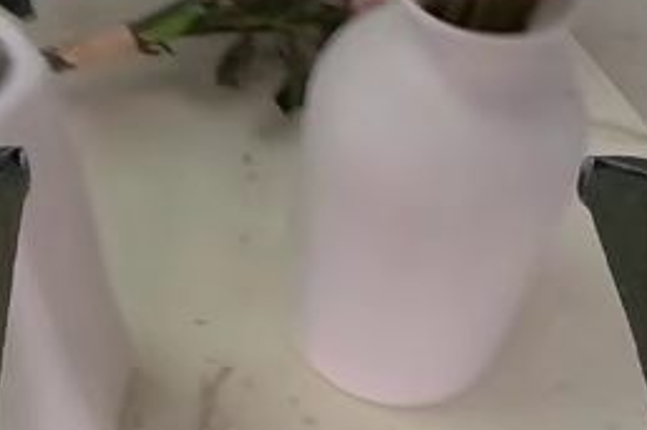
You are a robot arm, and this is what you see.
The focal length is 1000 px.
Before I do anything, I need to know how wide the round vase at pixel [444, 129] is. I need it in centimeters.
Roughly 7.4 centimeters

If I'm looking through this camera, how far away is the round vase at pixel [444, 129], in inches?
Roughly 9.5 inches

